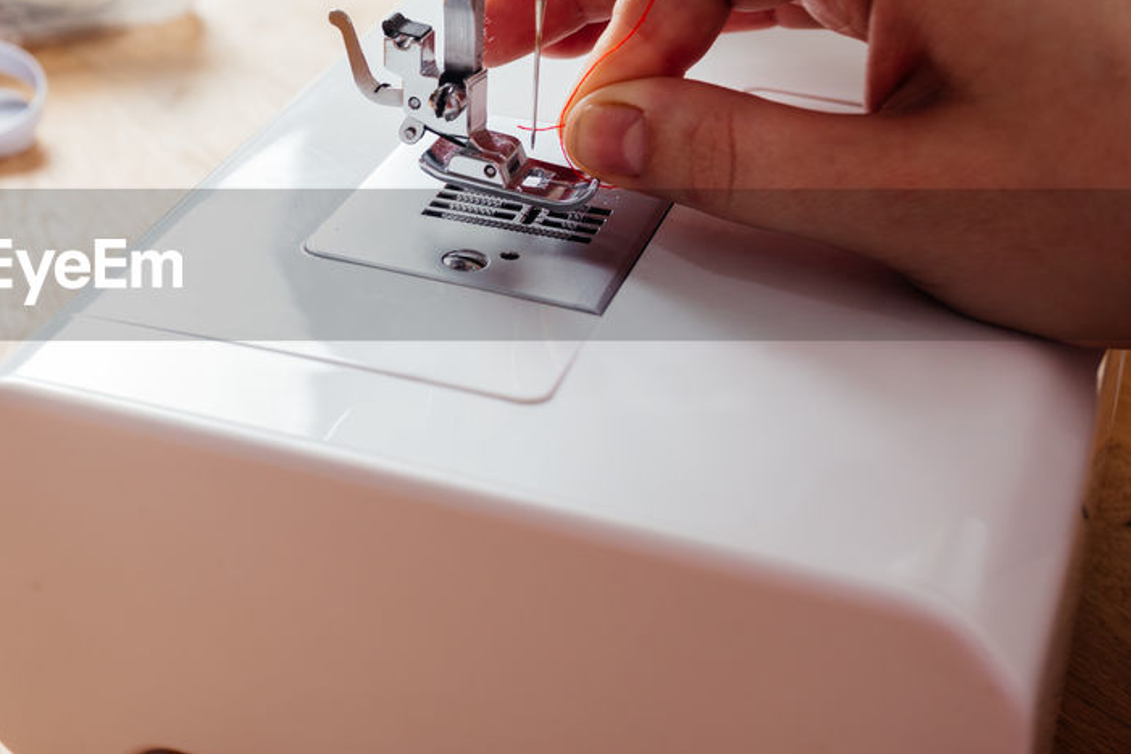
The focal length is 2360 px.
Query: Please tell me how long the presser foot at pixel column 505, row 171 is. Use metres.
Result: ~0.033 metres
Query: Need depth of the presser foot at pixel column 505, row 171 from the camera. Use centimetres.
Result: ~44.0 centimetres
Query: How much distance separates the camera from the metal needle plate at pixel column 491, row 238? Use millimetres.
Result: ~430 millimetres
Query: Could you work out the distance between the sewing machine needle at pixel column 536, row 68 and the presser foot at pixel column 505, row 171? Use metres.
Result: ~0.032 metres
